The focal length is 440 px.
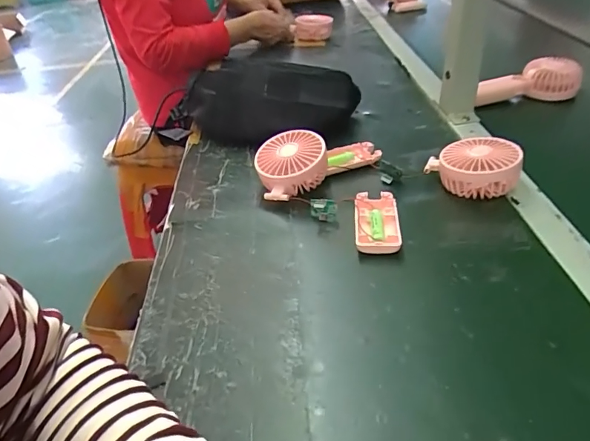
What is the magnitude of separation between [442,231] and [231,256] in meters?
0.23

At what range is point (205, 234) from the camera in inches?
19.74

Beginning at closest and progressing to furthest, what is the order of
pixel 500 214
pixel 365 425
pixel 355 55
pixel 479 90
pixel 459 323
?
pixel 365 425 < pixel 459 323 < pixel 500 214 < pixel 479 90 < pixel 355 55

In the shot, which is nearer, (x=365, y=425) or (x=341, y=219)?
(x=365, y=425)

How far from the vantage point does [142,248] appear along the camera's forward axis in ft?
4.17

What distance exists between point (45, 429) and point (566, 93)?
803 mm

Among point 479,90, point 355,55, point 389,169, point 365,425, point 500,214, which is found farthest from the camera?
point 355,55

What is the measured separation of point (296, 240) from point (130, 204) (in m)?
0.82

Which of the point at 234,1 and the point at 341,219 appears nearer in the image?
the point at 341,219

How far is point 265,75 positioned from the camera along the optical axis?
65.5 centimetres

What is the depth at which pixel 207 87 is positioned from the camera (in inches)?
25.88

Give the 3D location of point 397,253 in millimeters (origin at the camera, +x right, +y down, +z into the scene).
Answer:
(103, 34, 442)

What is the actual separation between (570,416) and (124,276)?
94.5 cm

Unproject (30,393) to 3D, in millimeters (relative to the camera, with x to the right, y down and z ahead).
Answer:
(-156, 102, 261)

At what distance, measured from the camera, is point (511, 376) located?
33.3cm

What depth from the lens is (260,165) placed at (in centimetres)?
53.2

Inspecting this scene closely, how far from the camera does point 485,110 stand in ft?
2.30

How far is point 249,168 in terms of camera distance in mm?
596

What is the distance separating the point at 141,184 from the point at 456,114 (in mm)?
778

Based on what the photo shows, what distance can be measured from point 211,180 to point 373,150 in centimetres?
22.1

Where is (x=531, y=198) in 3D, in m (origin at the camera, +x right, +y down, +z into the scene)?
(0.269, -0.025, 0.501)

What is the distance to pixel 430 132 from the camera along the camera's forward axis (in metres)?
0.66

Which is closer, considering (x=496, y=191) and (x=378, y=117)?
(x=496, y=191)
